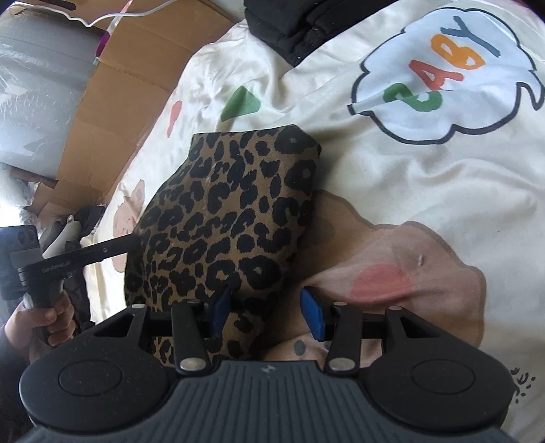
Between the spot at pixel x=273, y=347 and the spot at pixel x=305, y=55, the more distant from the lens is the spot at pixel x=305, y=55.
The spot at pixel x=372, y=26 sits 16.4 centimeters from the camera.
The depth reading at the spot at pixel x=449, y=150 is 11.8 centimeters.
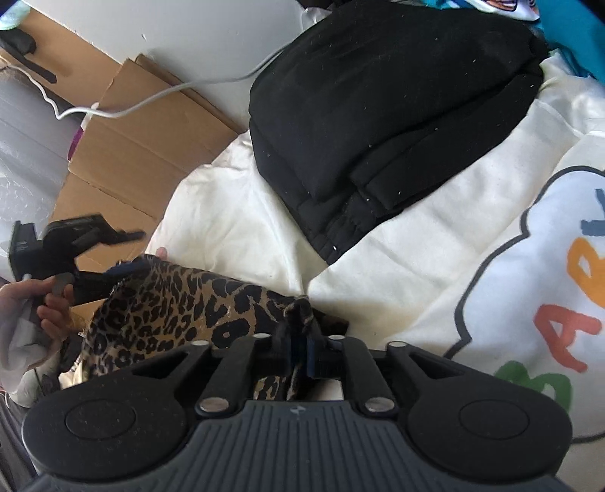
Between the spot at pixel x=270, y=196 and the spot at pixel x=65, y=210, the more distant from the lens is the spot at pixel x=65, y=210.
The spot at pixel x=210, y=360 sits 8.1 centimeters from the camera.
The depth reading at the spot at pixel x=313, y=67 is 21.8 centimeters.
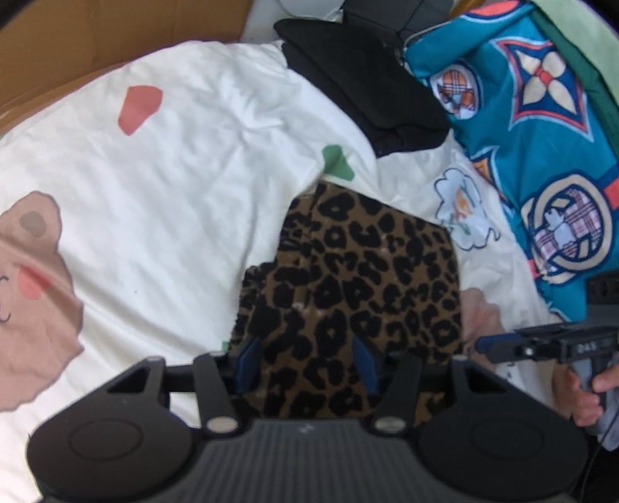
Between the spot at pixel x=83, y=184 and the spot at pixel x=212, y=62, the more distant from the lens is the spot at pixel x=212, y=62.
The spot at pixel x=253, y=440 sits 5.5 centimeters from the camera.
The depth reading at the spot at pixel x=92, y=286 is 16.5 centimeters.
